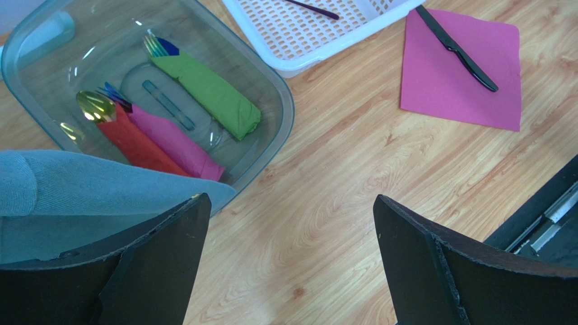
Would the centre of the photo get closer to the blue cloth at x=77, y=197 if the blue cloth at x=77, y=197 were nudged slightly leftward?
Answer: no
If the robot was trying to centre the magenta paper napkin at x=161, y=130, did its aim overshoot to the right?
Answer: yes
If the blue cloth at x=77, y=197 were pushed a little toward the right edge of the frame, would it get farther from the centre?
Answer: no
